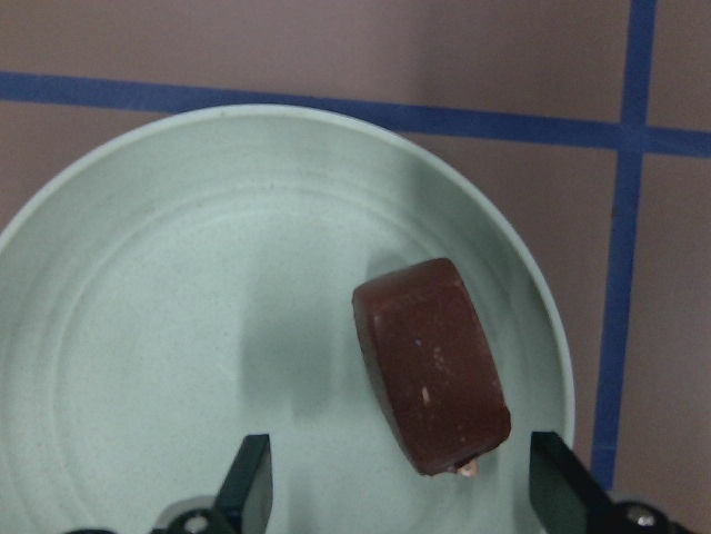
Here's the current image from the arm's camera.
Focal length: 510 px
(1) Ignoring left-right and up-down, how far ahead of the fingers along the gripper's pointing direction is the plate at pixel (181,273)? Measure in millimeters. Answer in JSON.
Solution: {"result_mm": 24}
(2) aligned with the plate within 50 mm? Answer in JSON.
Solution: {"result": false}
